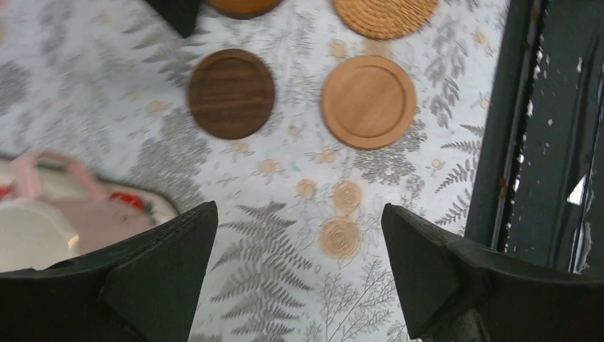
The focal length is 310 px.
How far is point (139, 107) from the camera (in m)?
0.312
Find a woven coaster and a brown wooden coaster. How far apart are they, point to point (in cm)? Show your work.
Woven coaster: pixel (382, 19), depth ≈ 29.5 cm
Brown wooden coaster: pixel (370, 100), depth ≈ 29.2 cm
Difference across the image ≈ 8.0 cm
Depth difference = 29.5 − 29.2 = 0.3 cm
Straight-line distance = √(difference across the image² + depth difference²) = √(8.0² + 0.3²) = 8.0 cm
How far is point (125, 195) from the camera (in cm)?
29.3
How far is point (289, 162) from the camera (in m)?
0.301
